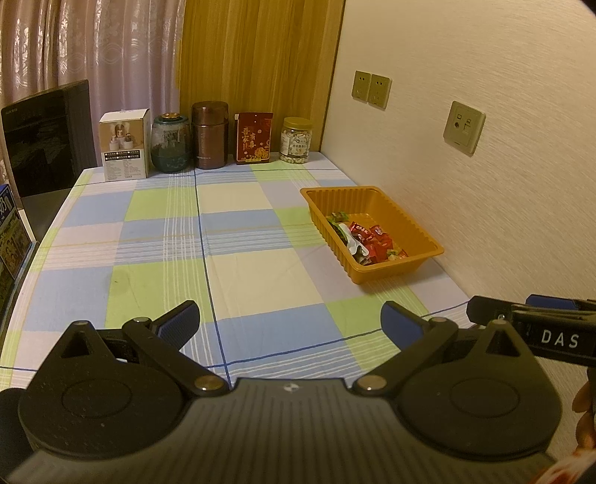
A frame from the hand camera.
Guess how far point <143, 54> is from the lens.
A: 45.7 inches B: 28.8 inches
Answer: A: 45.7 inches
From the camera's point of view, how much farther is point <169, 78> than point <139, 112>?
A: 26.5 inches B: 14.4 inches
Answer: A: 26.5 inches
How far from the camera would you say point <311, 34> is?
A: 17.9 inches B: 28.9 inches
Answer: B: 28.9 inches
